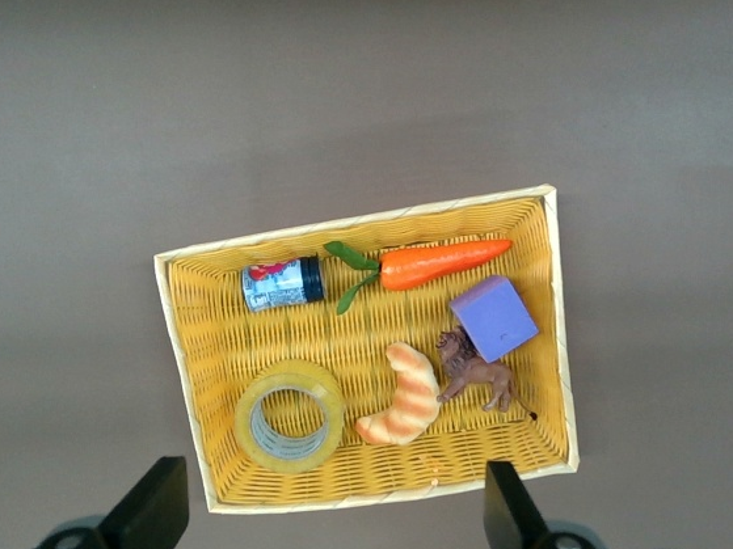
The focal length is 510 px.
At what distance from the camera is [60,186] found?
1.799 ft

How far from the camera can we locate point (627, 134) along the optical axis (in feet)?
1.737

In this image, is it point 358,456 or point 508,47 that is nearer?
point 508,47

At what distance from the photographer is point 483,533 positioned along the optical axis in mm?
580

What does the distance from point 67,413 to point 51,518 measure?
5.23 inches

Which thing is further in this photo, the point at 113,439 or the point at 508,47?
the point at 113,439

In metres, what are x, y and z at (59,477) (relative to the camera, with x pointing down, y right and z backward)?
(0.237, -0.358, -0.585)

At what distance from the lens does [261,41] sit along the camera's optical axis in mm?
528

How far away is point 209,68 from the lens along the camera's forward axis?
20.94 inches

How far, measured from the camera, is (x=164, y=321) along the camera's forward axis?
1.846ft

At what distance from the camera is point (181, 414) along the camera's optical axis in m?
0.575

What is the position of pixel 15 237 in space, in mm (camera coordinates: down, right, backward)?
(-40, -383, -555)

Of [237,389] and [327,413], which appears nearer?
[327,413]

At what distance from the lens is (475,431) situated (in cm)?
55.9

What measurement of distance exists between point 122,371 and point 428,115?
0.438m

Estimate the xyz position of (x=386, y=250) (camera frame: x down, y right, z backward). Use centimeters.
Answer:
(-2.5, 2.1, -54.4)

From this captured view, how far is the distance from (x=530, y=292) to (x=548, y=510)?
26.5 cm

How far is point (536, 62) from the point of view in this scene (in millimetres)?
524

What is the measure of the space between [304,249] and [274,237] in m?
0.043

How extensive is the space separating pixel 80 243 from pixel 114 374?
15.0 centimetres

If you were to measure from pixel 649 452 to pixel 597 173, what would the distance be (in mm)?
322
